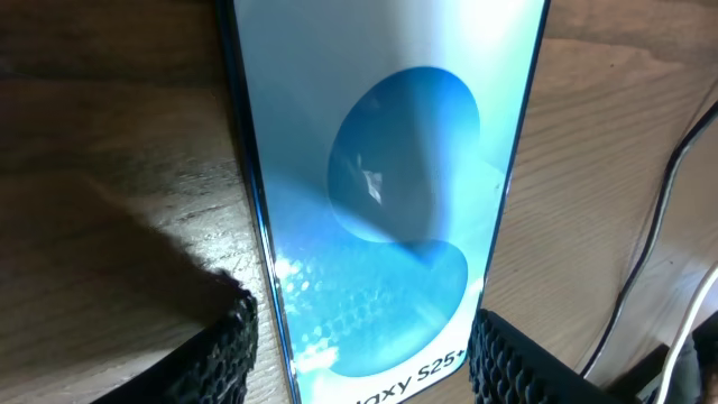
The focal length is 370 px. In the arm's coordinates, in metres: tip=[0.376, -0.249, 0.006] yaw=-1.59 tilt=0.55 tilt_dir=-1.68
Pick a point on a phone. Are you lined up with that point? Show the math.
Phone: at (379, 84)
Going straight down, the gripper lands at: (343, 312)
Gap right in the image ≈ 0.008 m
Gap up in the image ≈ 0.060 m
Image right, in the arm's axes = (cos(yaw), sin(yaw)) = (cos(-1.59), sin(-1.59)) = (-0.019, -1.000)
Image up, in the arm's axes = (-sin(yaw), cos(yaw)) = (1.000, -0.019)
Move = gap right × image right + gap up × image up = 0.008 × (-0.019, -1.000) + 0.060 × (1.000, -0.019) = (0.060, -0.009) m
Target = tip + move = (0.376, -0.249) + (0.060, -0.009) = (0.436, -0.258) m
Length of the move = √(0.060² + (-0.009)²) = 0.061 m
Lined up (within 0.02 m)? 0.061 ≥ 0.02, so no
